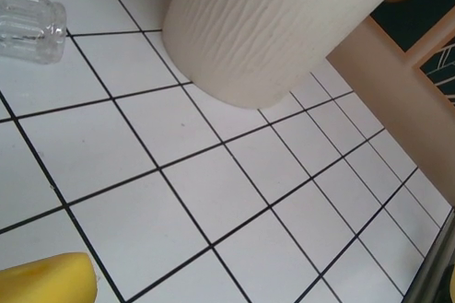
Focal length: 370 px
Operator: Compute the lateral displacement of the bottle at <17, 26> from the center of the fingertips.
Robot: About 23.8 cm to the left.
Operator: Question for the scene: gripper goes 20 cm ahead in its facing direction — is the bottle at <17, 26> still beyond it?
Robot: yes
